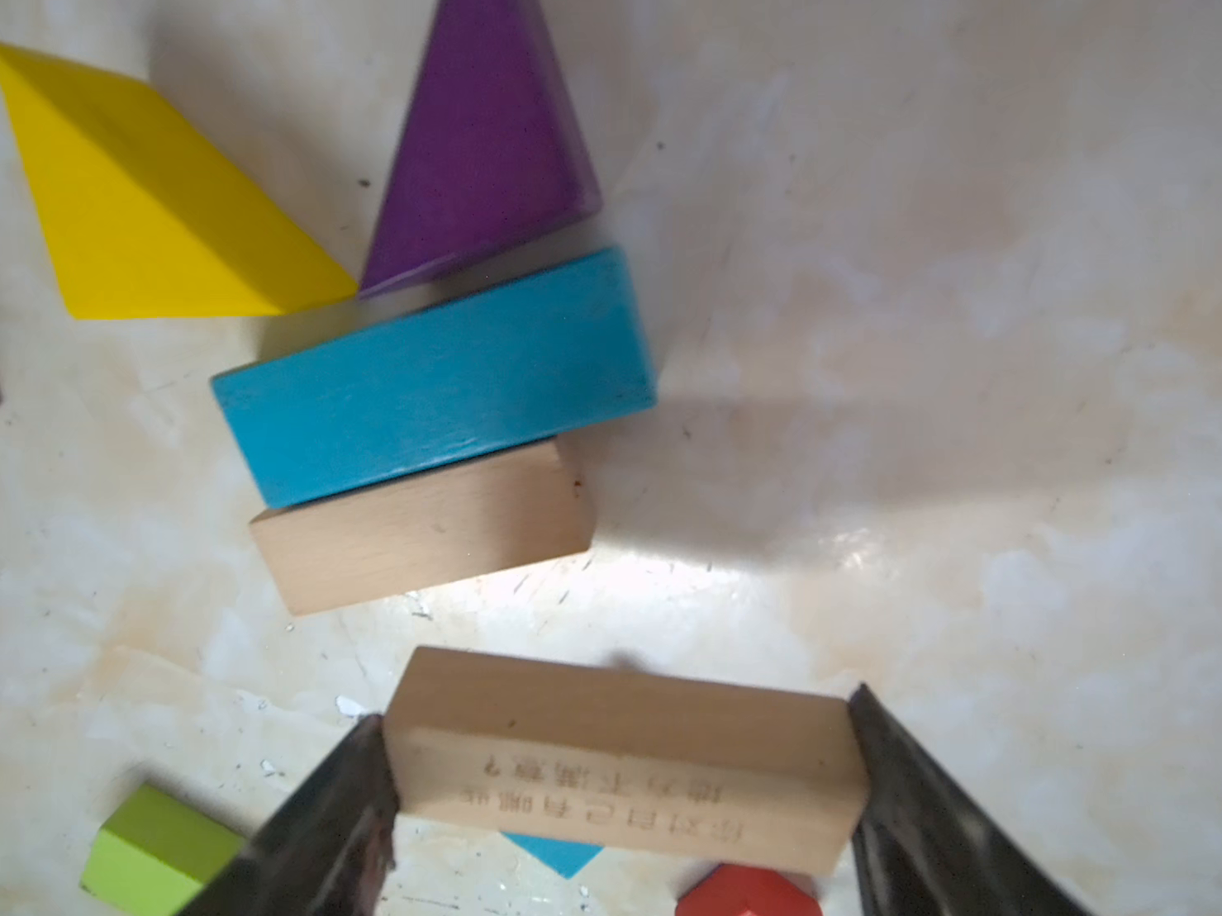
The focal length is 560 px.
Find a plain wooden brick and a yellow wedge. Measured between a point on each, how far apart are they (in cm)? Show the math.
Plain wooden brick: at (423, 529), depth ≈ 12.2 cm
Yellow wedge: at (148, 195), depth ≈ 9.3 cm
Gap across the image ≈ 6.8 cm
Depth gap = 12.2 - 9.3 = 2.9 cm
Distance = sqrt(gap across the image^2 + depth gap^2) = sqrt(6.8^2 + 2.9^2) = 7.4 cm
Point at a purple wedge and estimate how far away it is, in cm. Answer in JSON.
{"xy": [482, 127], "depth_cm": 8.6}
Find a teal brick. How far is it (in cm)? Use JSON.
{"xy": [433, 385], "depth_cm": 11.1}
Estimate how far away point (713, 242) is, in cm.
11.3
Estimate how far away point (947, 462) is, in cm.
12.0
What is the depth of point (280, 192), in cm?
11.9
